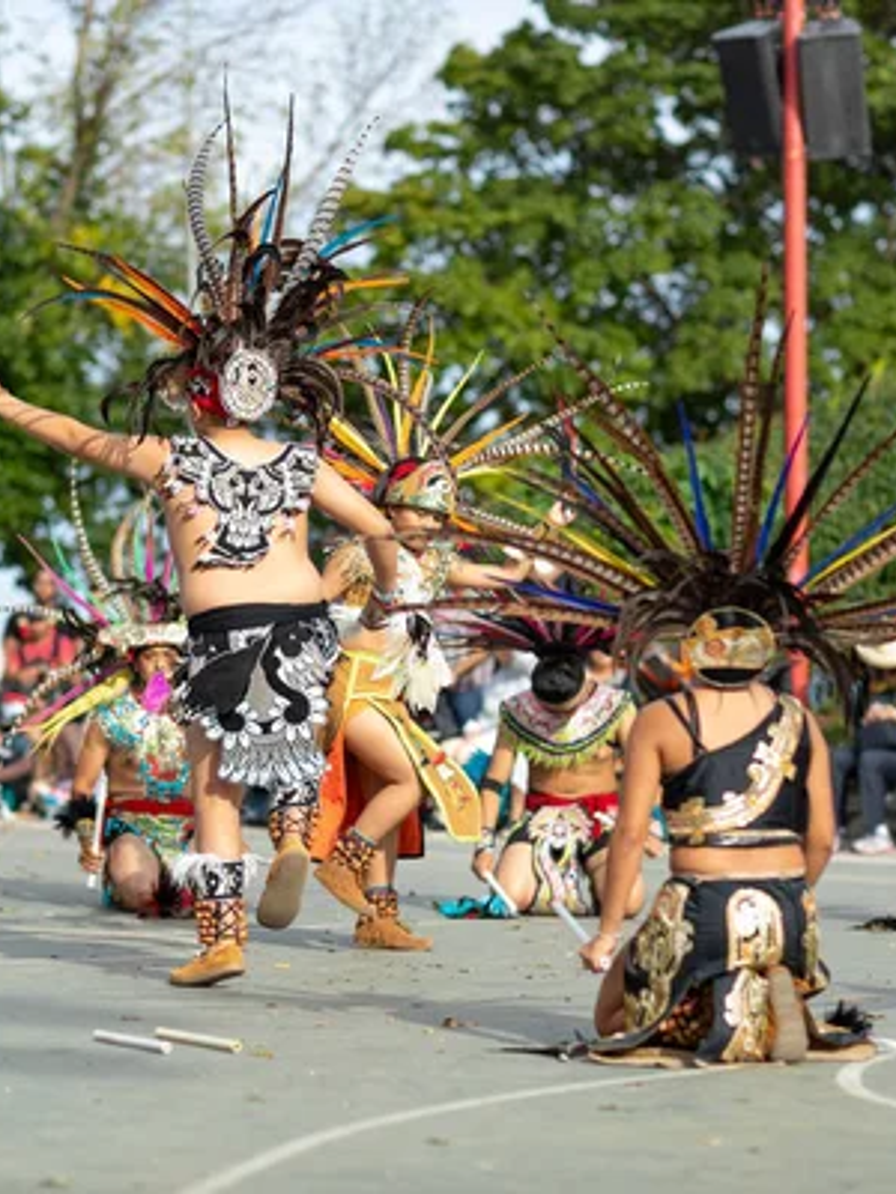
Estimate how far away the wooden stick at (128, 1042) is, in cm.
854.7
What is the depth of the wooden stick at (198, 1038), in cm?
848.4
